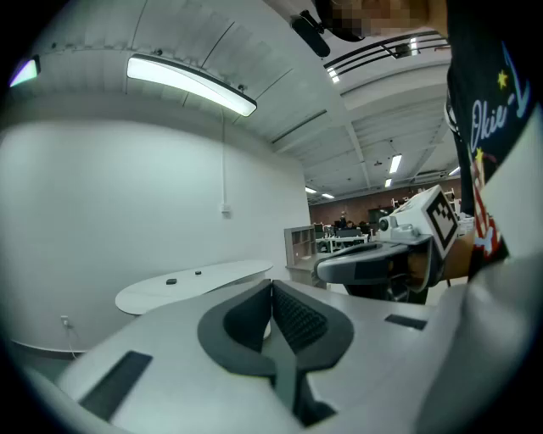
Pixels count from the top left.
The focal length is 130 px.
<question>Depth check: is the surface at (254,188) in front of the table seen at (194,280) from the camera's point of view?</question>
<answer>no</answer>
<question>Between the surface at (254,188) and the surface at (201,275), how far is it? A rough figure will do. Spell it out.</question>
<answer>four feet</answer>
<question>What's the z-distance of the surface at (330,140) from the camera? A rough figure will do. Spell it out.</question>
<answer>seven feet</answer>
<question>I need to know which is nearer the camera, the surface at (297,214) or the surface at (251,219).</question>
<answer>the surface at (251,219)</answer>
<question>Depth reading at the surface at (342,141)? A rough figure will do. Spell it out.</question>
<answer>seven feet</answer>
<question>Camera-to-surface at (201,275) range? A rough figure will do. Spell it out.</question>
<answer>three feet</answer>
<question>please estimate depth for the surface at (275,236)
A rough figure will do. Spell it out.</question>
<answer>six feet</answer>
